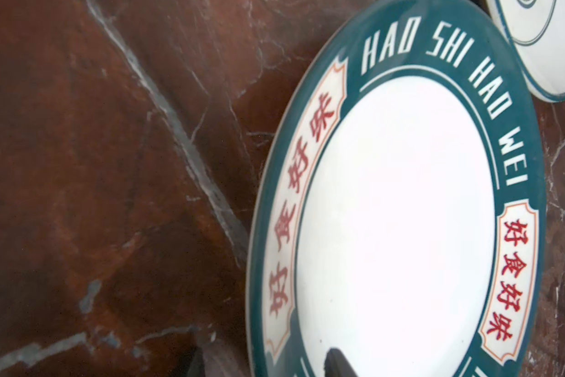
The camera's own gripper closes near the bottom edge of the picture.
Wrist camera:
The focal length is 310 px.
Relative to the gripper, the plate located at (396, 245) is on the right.
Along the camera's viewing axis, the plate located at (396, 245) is 14 cm out.
